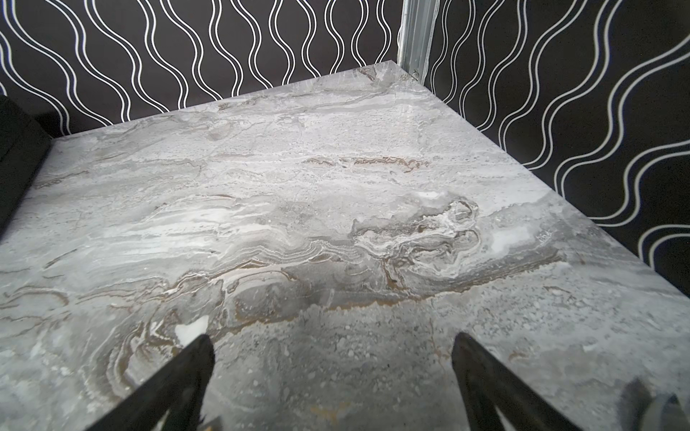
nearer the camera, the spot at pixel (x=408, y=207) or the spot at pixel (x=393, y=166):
the spot at pixel (x=408, y=207)
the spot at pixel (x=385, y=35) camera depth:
42.6 cm
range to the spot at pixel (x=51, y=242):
20.9 cm
